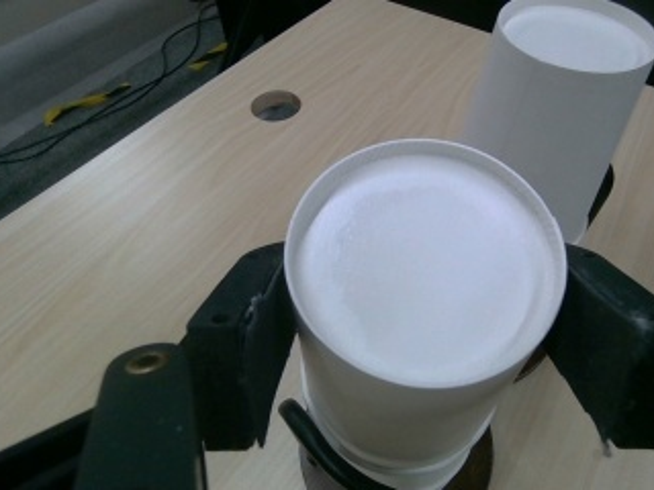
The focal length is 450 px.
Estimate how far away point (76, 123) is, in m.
1.48
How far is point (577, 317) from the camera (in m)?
0.08
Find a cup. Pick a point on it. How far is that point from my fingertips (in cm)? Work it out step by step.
Where the fingertips would meet: at (412, 275), depth ≈ 11.4 cm
Cup: at (573, 47), depth ≈ 14.2 cm
Ahead = object depth − fingertip depth = 14.2 − 11.4 = 2.8 cm
Right of the fingertips ≈ 5.4 cm
Down from the fingertips ≈ -7.1 cm
Total distance = √(ahead² + right² + down²) = √(2.8² + 5.4² + (-7.1)²) = 9.3 cm
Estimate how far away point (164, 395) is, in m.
0.06
